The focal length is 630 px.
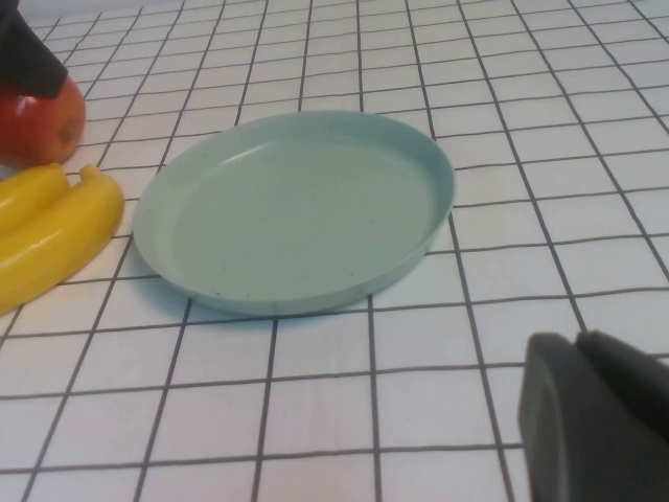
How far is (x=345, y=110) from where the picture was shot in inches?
17.54

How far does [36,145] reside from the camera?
43.4 centimetres

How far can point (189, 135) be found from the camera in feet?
1.590

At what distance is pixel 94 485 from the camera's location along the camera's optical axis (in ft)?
0.875

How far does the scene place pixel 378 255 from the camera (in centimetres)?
34.6

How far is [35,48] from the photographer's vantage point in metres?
0.394

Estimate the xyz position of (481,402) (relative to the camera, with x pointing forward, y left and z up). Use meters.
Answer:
(0.271, -0.063, -0.058)

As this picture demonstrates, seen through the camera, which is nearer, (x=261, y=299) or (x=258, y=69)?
(x=261, y=299)

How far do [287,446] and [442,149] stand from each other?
0.238 metres

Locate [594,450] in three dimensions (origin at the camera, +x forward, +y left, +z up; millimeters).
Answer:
(76, -31, -22)

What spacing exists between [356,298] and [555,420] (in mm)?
223

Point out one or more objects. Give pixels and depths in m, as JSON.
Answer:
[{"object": "bananas", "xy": [58, 235], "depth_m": 0.360}]

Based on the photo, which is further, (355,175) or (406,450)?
(355,175)

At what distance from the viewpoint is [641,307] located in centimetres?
29.9

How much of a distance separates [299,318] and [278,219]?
0.084m

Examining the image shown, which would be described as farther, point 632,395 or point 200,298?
point 200,298

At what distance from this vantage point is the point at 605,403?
0.289ft

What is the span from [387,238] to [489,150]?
112mm
